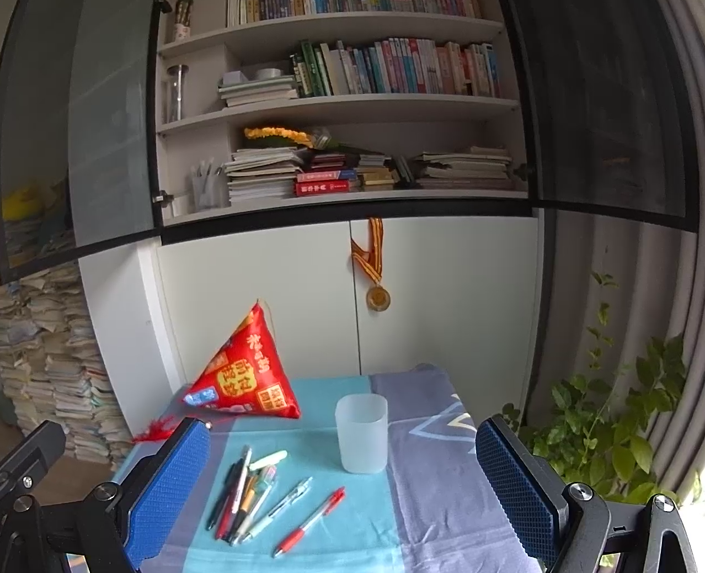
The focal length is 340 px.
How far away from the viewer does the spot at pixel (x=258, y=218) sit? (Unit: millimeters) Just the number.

822

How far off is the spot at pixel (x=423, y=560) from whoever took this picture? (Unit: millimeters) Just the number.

270

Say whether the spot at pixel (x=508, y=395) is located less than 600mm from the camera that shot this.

No

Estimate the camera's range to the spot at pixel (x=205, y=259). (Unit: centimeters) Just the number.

82.0

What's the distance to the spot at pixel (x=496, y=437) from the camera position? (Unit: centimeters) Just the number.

9.1

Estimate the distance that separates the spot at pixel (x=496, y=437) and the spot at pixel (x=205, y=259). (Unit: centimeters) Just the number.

85.1

